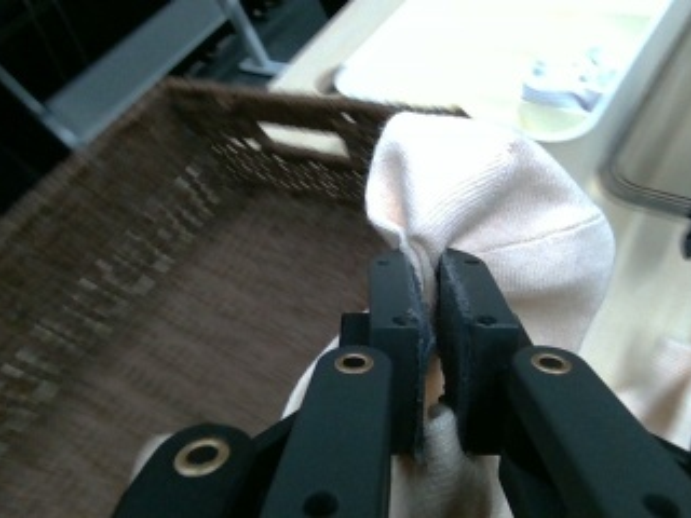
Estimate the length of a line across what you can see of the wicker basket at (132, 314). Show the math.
Actual span ≈ 25.5 cm
Opposite edges: (160, 85), (160, 432)
Span in the image = 432 − 85 = 347 px
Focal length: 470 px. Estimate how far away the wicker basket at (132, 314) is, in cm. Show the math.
Depth = focal length × actual span / span in the image = 470 × 25.5 / 347 = 34.5 cm
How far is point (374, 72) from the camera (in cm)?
39.7
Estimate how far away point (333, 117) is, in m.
0.281
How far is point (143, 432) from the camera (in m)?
0.320
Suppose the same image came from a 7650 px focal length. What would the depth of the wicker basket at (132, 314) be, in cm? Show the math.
Depth = focal length × actual span / span in the image = 7650 × 25.5 / 347 = 562.2 cm
